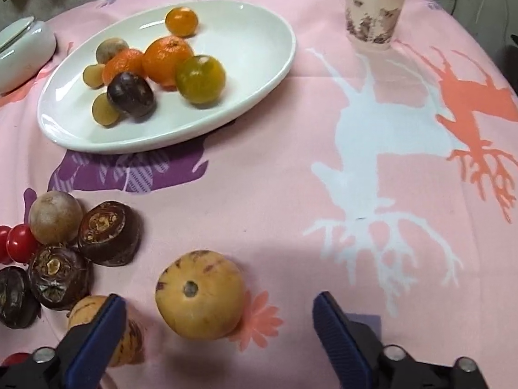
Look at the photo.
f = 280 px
(1) If the image centre were the origin and the x-axis pointed left, would the small orange at (166, 53)'s x value be negative or positive?
Solution: positive
(2) To lose sight of the brown fruit at (110, 229) as quickly as possible by panning, which way should the camera go, right or left?
Solution: right
(3) Suppose something hits the brown fruit at (110, 229) on the side opposite the tan round fruit at (199, 291). Does the brown fruit at (110, 229) move right or left in the image?
Solution: right
(4) A robot reported the small orange at (166, 53) as the less distant object compared with the tan round fruit at (199, 291). Was that report accurate?
Solution: no
